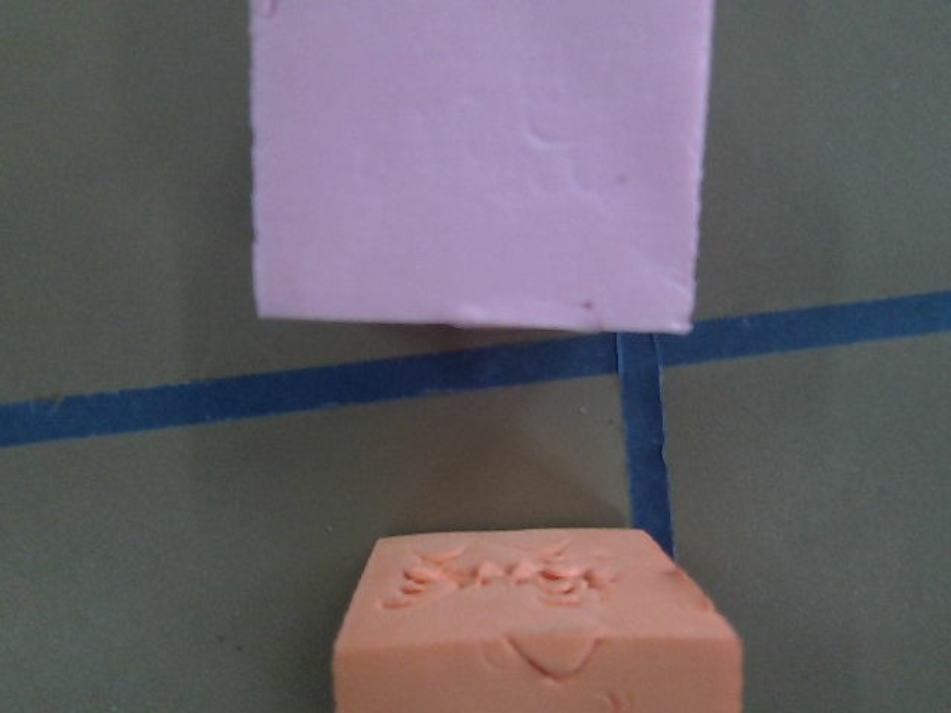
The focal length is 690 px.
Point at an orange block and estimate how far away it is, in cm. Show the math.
Position in the image: (526, 620)
Edge pixels: (343, 620), (725, 620)
Size in pixels = 725 - 343 = 382 px
Physical size ≈ 6.3 cm
Depth = focal length * physical size / size in pixels = 690 * 6.3 / 382 = 11.4 cm
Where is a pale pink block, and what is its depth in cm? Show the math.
Position in the image: (473, 162)
Edge pixels: (254, 166), (700, 166)
Size in pixels = 700 - 254 = 446 px
Physical size ≈ 6.1 cm
Depth = focal length * physical size / size in pixels = 690 * 6.1 / 446 = 9.4 cm
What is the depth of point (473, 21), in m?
0.092
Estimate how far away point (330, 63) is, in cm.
9.2
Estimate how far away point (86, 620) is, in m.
0.161
